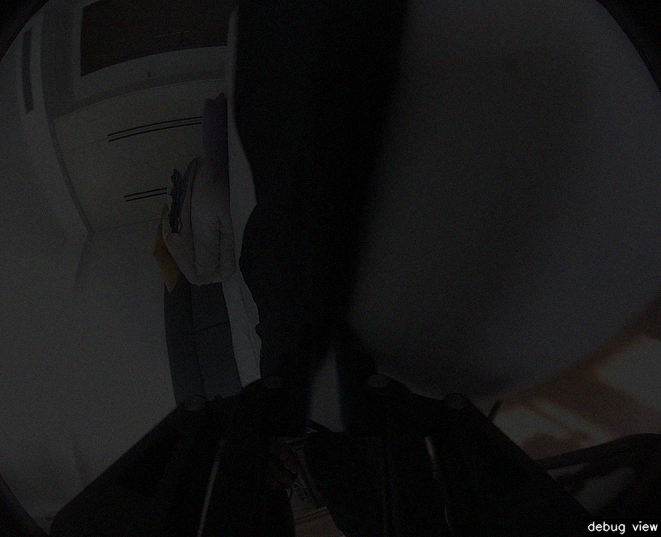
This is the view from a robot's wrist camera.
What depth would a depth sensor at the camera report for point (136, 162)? Approx. 1.70 m
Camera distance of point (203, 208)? Approx. 0.98 m
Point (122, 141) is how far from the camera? Approx. 1.48 m
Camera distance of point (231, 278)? Approx. 1.33 m
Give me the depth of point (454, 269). Approx. 0.08 m
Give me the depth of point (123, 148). Approx. 1.53 m
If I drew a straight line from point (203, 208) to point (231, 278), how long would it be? Approx. 0.46 m
